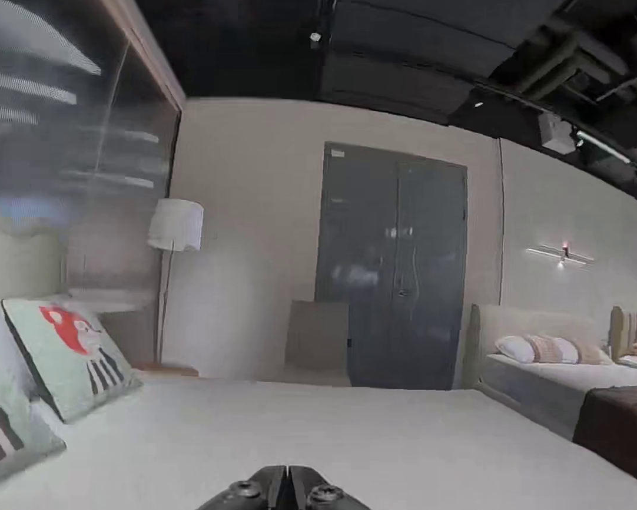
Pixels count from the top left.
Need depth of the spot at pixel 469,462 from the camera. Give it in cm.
approx. 65.1 cm
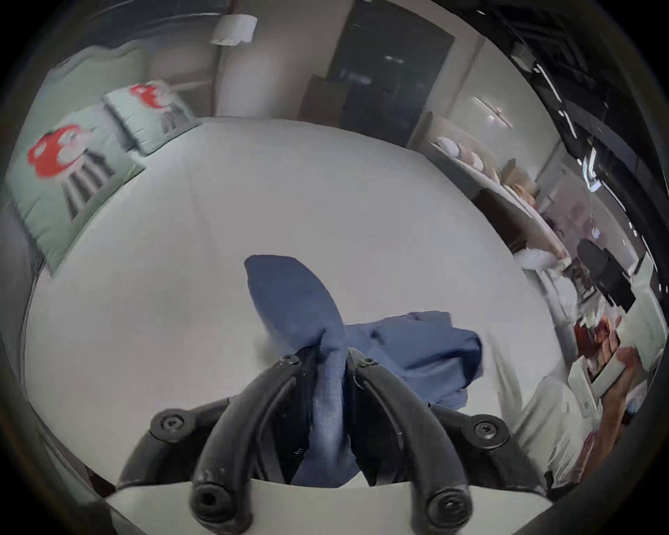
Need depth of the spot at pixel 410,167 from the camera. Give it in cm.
approx. 87.0 cm
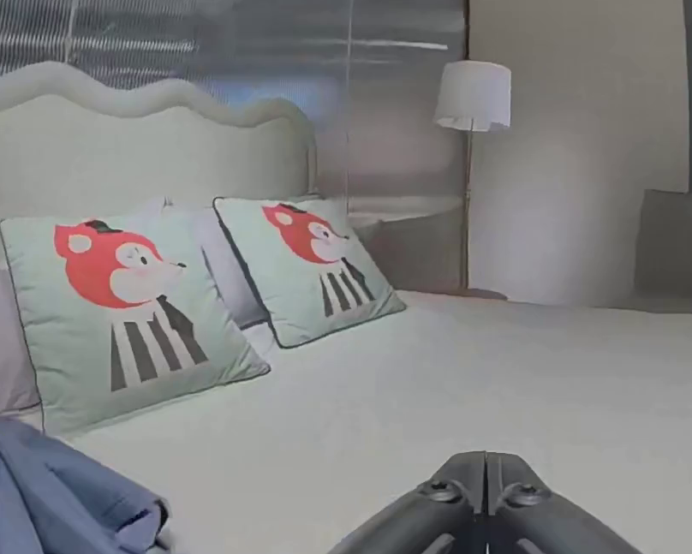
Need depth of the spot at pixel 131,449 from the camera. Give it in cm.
approx. 62.7 cm
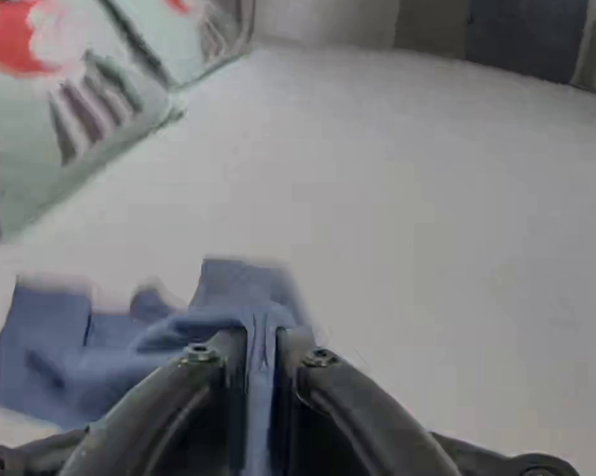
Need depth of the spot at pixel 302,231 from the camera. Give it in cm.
approx. 42.6 cm
